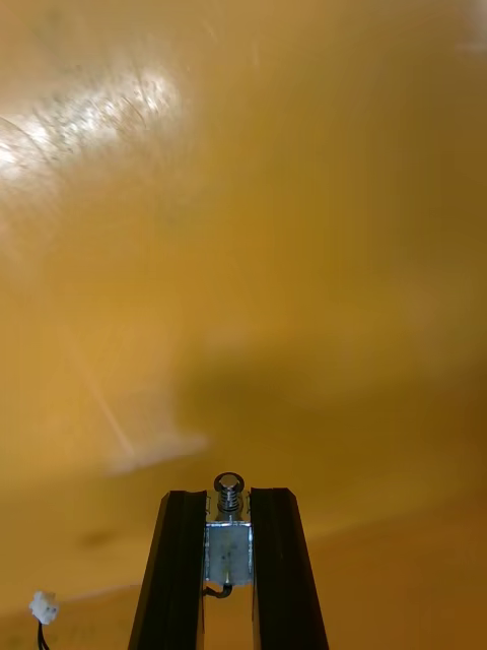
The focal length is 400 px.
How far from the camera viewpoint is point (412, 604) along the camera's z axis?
112mm

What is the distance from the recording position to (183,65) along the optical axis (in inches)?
3.05

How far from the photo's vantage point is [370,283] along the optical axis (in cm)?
9.8

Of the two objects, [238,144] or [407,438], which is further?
[407,438]

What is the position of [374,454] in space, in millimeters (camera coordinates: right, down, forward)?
(43, 42, 121)

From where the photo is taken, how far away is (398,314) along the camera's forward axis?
0.333 ft

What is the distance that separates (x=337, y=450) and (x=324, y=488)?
0.02m

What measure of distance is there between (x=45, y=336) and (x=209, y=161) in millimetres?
59

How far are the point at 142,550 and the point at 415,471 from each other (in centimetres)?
9.5

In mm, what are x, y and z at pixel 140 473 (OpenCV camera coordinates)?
(-28, 48, 121)

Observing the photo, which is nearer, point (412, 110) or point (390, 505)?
point (412, 110)

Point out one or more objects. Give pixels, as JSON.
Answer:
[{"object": "black wire", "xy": [42, 637]}]

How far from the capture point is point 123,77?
0.08 meters

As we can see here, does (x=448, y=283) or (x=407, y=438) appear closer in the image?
(x=448, y=283)

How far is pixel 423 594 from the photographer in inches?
4.47

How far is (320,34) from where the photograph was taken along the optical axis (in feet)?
0.25

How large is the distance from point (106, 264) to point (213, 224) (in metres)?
0.03

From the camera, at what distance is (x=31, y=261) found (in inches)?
3.63
